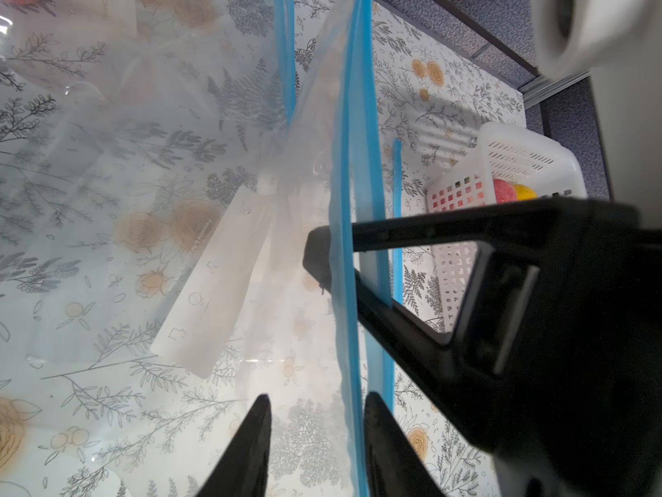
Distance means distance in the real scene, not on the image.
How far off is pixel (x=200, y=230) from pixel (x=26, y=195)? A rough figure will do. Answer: Around 11 cm.
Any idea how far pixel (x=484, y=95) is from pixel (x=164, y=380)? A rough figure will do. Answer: 64 cm or so.
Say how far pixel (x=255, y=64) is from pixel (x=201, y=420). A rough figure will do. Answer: Approximately 31 cm.
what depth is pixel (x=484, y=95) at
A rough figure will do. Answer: Roughly 53 cm.
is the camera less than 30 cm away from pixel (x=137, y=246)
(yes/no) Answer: Yes.
